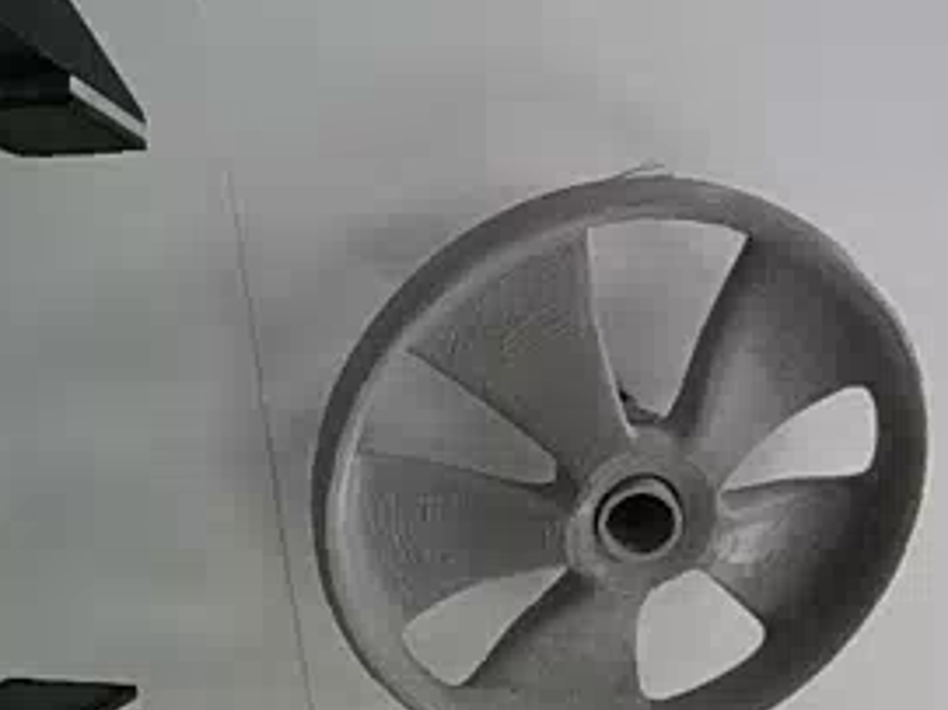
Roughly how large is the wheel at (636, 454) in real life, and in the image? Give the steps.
Real size ~ 27.5 cm
Edges: (395, 696), (843, 248)
Apparent size = sqrt((843 - 395)**2 + (696 - 248)**2) = 634 px
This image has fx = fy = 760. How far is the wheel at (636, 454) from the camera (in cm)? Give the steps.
Depth = focal length * real size / apparent size = 760 * 27.5 / 634 = 33.0 cm
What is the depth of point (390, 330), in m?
0.293
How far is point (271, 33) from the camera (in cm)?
36.7
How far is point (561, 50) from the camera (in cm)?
37.1
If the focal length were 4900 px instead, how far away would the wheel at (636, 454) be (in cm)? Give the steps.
Depth = focal length * real size / apparent size = 4900 * 27.5 / 634 = 212.5 cm
